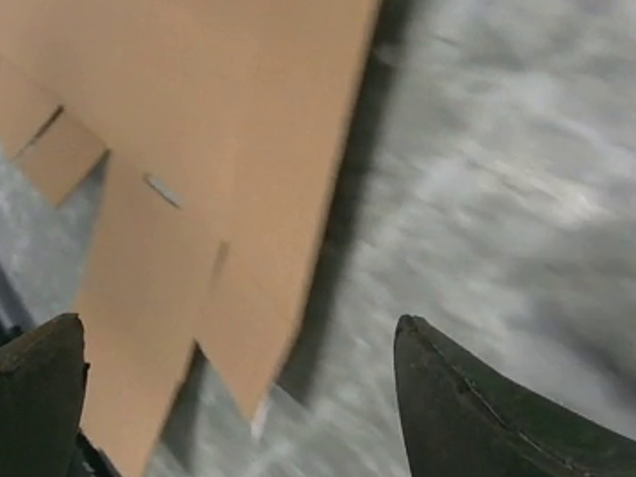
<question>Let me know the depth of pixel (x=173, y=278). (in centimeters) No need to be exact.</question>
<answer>about 29 centimeters</answer>
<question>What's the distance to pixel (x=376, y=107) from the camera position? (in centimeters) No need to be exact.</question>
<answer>about 20 centimeters</answer>
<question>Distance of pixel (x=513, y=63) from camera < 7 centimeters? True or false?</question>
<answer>false</answer>
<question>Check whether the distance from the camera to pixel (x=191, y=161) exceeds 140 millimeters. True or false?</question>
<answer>true</answer>
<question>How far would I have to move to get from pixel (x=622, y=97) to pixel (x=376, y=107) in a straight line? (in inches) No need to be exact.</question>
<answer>about 3 inches</answer>
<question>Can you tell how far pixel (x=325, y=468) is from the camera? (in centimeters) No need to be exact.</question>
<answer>about 23 centimeters</answer>
